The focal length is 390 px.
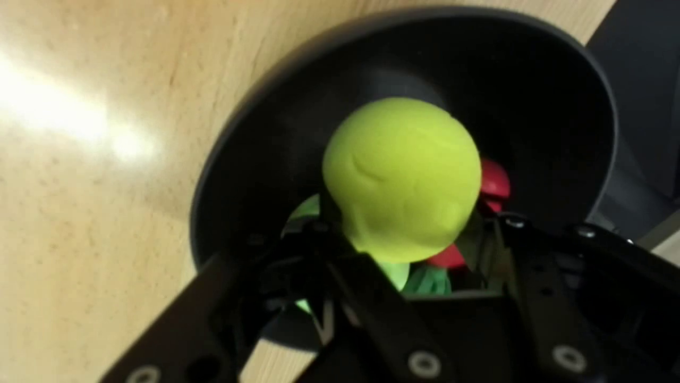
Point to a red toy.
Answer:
(495, 178)

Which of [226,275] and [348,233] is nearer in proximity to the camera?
[226,275]

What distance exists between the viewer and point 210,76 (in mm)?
165

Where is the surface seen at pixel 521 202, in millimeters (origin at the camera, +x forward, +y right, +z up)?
(203, 94, -5)

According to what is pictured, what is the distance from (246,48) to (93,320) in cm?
19.1

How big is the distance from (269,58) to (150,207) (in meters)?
0.10

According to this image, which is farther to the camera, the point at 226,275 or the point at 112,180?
the point at 112,180

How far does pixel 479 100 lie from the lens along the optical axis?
18.7 centimetres

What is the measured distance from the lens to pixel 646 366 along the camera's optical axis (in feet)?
0.25

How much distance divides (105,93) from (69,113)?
0.02 metres

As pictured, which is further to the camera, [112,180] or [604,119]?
[112,180]

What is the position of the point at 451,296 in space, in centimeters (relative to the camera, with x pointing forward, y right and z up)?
(9.6, 2.7, -2.5)

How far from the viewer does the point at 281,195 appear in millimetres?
198

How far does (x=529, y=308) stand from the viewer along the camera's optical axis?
79 mm

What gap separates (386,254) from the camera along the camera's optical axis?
14.1 centimetres

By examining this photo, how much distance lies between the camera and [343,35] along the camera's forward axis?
0.12m

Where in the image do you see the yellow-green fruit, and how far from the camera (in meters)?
(402, 159), 0.132 meters

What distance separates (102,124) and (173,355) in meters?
0.13

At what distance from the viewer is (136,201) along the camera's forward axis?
193mm
